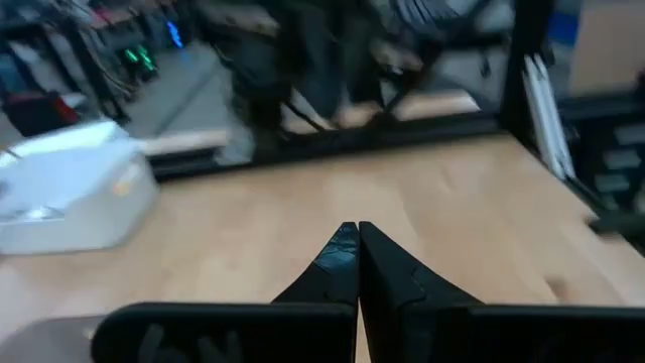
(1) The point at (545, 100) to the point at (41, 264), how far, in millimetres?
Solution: 647 millimetres.
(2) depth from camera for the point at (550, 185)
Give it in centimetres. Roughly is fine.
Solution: 36 centimetres.
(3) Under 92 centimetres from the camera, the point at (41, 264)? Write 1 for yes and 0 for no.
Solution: 1
